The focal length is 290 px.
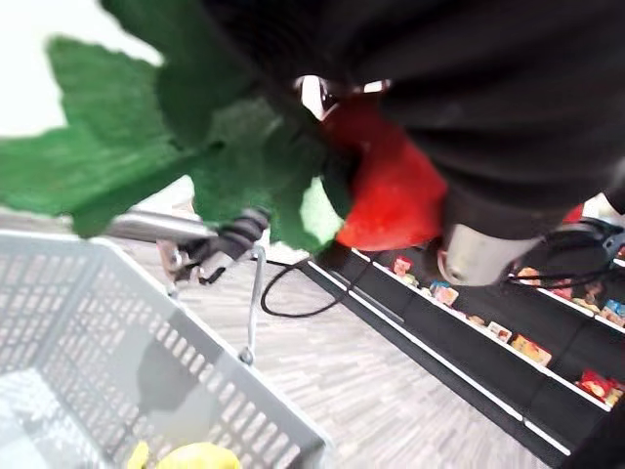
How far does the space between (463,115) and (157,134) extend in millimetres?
110

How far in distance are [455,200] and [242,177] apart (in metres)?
0.099

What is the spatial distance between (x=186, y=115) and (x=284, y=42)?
0.150ft

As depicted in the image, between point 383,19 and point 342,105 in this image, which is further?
point 342,105

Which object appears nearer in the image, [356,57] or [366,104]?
[356,57]

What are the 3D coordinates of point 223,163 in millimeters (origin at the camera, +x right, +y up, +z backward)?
(-43, 35, -129)

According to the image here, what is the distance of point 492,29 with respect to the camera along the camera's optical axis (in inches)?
2.61

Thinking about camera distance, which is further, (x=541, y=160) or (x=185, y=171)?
(x=185, y=171)

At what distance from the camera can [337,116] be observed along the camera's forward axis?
0.156 m

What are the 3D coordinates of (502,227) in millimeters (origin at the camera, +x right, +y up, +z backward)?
(82, 7, -133)

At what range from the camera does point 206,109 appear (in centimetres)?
11.4

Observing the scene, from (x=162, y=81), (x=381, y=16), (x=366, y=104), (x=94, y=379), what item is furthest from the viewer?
(x=94, y=379)

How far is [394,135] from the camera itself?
14.3 centimetres

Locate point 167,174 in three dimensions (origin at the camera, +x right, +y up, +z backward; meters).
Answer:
(-0.066, 0.030, -0.127)

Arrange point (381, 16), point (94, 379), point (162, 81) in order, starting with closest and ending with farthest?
point (381, 16) → point (162, 81) → point (94, 379)

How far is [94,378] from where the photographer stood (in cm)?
32.4

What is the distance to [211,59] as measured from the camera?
0.334 ft

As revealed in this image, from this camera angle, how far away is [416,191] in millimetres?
148

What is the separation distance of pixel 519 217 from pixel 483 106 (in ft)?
0.211

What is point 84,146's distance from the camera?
0.370ft

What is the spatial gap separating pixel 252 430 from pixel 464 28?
0.306 m

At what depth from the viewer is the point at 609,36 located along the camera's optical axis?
6.0 cm

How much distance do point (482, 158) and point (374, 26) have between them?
0.050 meters
